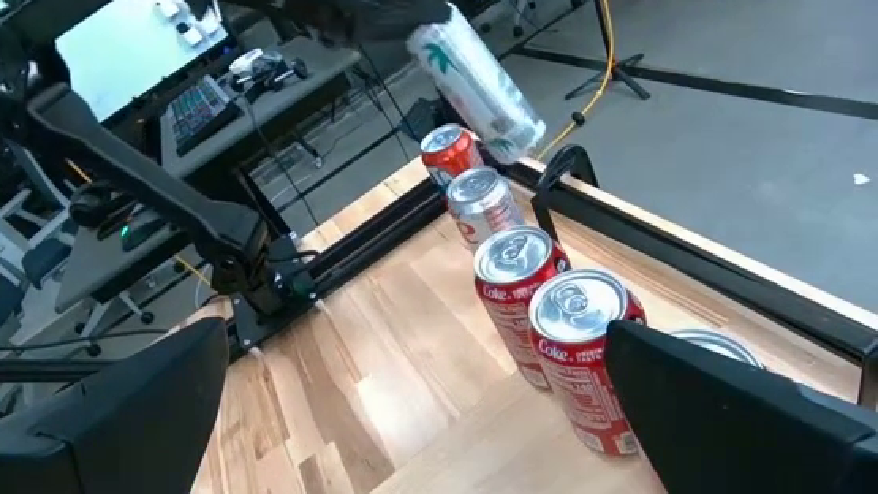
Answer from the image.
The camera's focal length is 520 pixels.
[request] Is the sign of range_to(the tall silver can near (446,46)) minus range_to(the red can near (584,298)) positive or negative?
[reply] Positive.
[request] Suppose the image is rotated so its right edge becomes the top edge. Would the red can near (584,298) be above or below the tall silver can near (446,46)?
[reply] Above.
[request] For an observer opposite the camera and looking at it, does the tall silver can near (446,46) appear to the left of the red can near (584,298)?
[reply] No.
[request] If objects in the photo were listed from top to bottom, which of the tall silver can near (446,46) or the red can near (584,298) would come earlier?
[reply] The tall silver can.
[request] Would a student be correct in claiming the camera is closer to the red can near (584,298) than to the tall silver can near (446,46)?
[reply] Yes.
